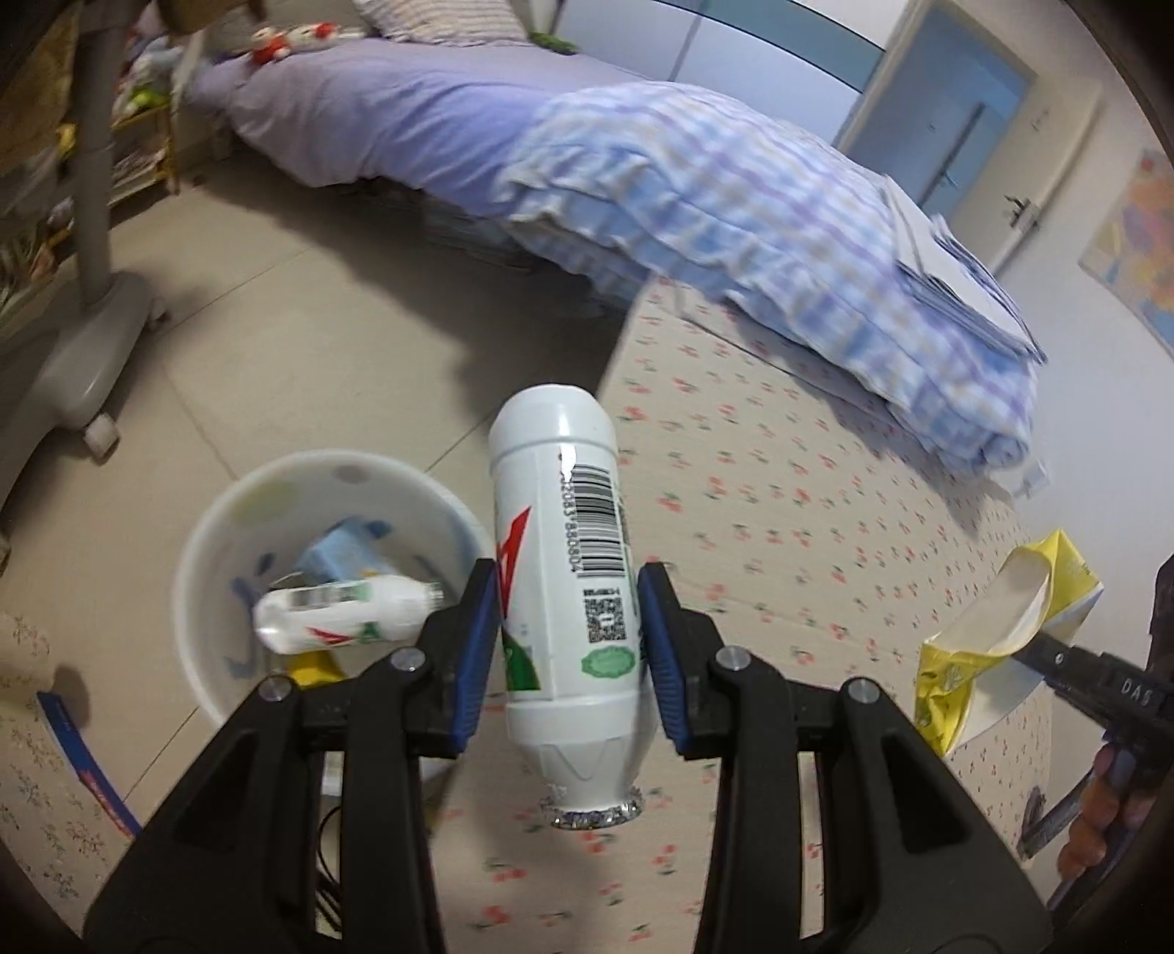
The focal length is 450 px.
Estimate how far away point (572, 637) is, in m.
0.093
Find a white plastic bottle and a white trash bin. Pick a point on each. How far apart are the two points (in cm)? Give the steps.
White plastic bottle: pixel (580, 713), depth ≈ 8.6 cm
White trash bin: pixel (250, 538), depth ≈ 22.4 cm
Offset across the image ≈ 19.8 cm
Depth offset = 22.4 − 8.6 = 13.8 cm
Straight-line distance = √(offset across the image² + depth offset²) = √(19.8² + 13.8²) = 24.1 cm
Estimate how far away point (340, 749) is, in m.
0.061
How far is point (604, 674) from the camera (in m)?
0.090
